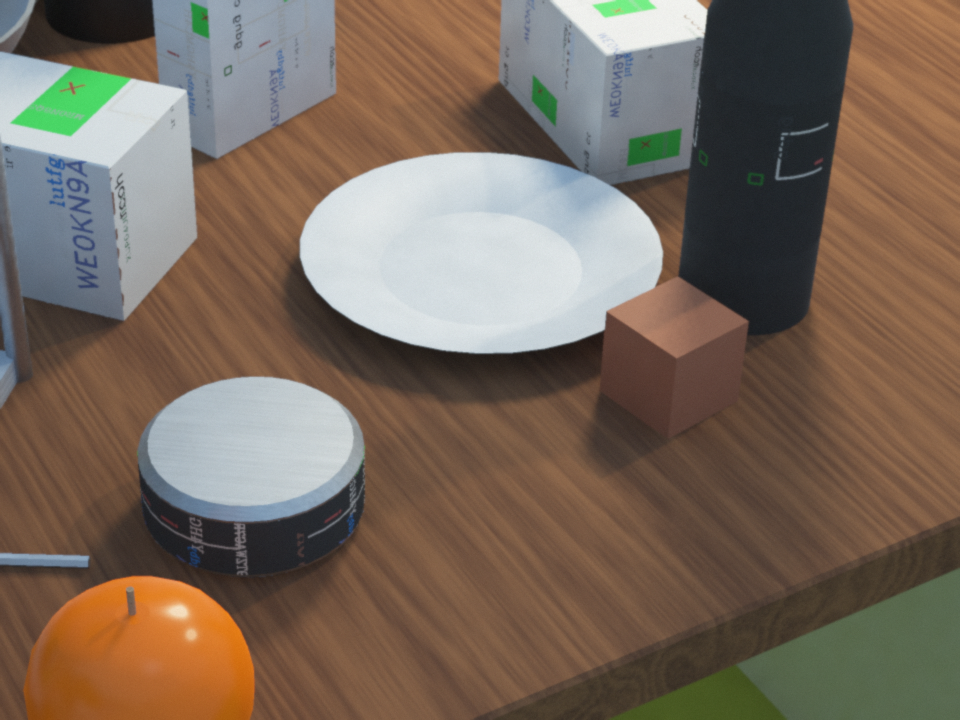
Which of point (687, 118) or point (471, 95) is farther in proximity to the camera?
point (471, 95)

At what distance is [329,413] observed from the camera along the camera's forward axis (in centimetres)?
74.9

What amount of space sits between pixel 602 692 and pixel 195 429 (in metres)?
0.182

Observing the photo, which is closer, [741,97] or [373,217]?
[741,97]

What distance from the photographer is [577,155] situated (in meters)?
0.964

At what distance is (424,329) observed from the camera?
834mm

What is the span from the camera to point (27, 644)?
2.279ft

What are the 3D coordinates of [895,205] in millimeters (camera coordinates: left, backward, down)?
(-201, -948, -75)

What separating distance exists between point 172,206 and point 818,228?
285 mm

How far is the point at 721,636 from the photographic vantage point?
0.720m

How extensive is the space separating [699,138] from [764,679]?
98.4 cm

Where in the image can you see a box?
(608, 79)

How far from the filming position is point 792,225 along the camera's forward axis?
2.712 ft

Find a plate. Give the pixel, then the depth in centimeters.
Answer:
(479, 252), 89.7 centimeters

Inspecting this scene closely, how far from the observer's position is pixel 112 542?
2.423ft

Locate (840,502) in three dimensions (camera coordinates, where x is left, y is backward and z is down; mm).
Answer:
(-142, -769, 56)

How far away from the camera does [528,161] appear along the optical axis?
0.942 m

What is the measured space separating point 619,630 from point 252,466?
147 millimetres

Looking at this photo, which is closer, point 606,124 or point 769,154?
point 769,154
